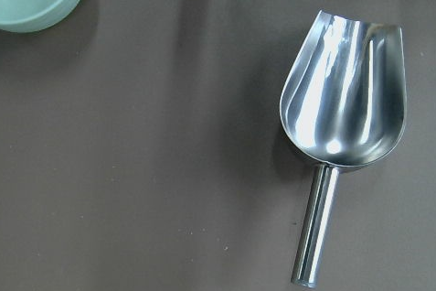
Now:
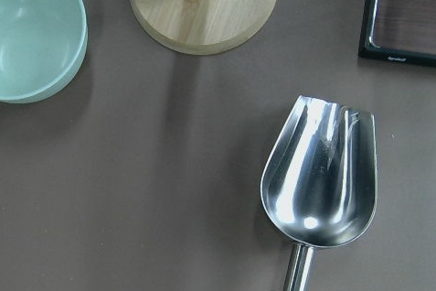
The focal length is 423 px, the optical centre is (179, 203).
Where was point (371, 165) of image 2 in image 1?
[399, 81]
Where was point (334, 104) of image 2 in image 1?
[358, 22]
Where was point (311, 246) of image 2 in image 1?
[335, 166]
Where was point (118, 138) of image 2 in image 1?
[126, 69]
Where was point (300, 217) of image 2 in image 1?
[322, 141]
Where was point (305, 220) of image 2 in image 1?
[328, 145]
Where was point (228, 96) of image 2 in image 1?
[242, 19]
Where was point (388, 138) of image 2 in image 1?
[416, 57]
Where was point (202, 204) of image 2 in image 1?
[217, 134]
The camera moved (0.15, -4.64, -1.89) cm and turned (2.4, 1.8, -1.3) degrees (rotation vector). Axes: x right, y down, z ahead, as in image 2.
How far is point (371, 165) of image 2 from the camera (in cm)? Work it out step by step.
Match in image 1: (399, 81)
Lens distortion: small
Without the rotation = (399, 81) rotated by (-2.4, -1.8, 1.3) degrees = (383, 106)
Shift in y = 106 - 165 = -59 px
Pixels from centre = 106 - 203 = -97 px
Depth = (focal length * move down - pixels from centre * move ahead) / shift = (423 * (-4.64) - (-97) * (-1.89)) / (-59) = (-1962.72 - 183.33) / (-59) = -2146.05 / (-59) = 36.4 cm
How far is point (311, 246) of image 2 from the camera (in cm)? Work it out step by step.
Match in image 1: (335, 166)
Lens distortion: small
Without the rotation = (335, 166) rotated by (-2.4, -1.8, 1.3) degrees = (320, 187)
Shift in y = 187 - 246 = -59 px
Pixels from centre = 187 - 203 = -16 px
Depth = (focal length * move down - pixels from centre * move ahead) / shift = (423 * (-4.64) - (-16) * (-1.89)) / (-59) = (-1962.72 - 30.24) / (-59) = -1992.96 / (-59) = 33.8 cm
